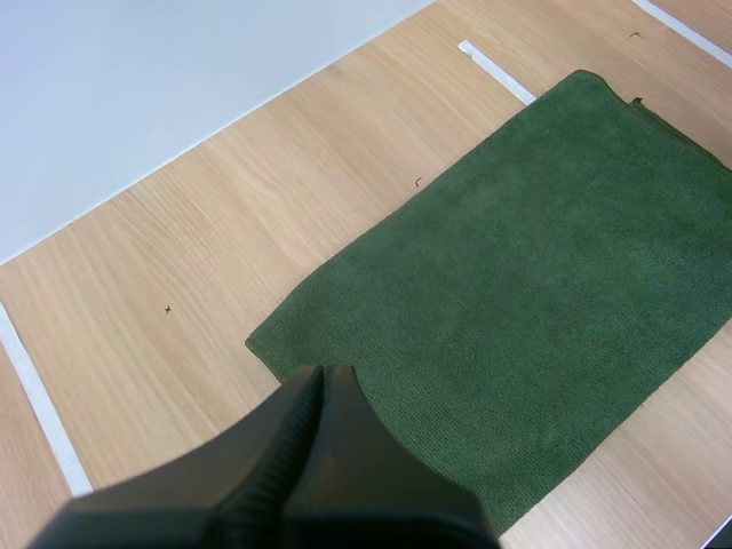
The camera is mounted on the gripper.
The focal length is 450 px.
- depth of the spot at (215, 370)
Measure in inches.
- 12.2 in
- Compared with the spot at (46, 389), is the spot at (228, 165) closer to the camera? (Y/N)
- N
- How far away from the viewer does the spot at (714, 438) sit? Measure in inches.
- 11.0 in
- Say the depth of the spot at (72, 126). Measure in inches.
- 14.2 in
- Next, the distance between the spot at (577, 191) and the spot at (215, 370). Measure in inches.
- 11.6 in
